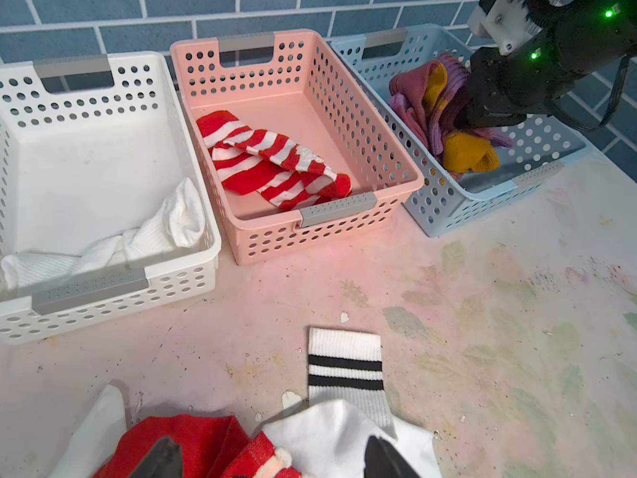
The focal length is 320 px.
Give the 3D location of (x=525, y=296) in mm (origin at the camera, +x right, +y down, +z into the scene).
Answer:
(238, 64, 414)

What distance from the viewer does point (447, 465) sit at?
29.2 centimetres

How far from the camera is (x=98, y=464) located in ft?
0.726

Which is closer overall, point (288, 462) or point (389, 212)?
point (288, 462)

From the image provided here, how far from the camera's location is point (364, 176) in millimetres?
437

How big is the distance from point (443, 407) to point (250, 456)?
0.194 metres

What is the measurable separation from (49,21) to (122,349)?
1.281ft

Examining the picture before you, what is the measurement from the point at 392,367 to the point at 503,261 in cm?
20.9

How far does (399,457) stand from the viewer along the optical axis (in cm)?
8.2

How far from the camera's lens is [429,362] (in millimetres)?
340

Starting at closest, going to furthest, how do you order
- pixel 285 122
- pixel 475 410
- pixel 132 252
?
1. pixel 132 252
2. pixel 475 410
3. pixel 285 122

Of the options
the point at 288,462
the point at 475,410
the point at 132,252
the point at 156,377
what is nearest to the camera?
the point at 288,462

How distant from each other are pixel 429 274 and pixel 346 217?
0.410 ft

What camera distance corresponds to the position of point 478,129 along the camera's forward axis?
1.429 feet

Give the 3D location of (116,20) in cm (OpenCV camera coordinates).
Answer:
(-26.5, -26.7, 40.2)

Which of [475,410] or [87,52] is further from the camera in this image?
[87,52]

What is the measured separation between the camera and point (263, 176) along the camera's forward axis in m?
0.395

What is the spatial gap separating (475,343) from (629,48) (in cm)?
25.9

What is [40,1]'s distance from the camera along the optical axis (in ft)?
1.160

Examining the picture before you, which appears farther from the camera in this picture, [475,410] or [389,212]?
[389,212]

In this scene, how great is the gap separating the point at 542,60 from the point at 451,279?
0.212 m

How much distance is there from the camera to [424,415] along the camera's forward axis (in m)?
0.311

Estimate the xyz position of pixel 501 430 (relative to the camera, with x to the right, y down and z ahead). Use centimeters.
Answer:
(16.8, 16.8, 32.1)
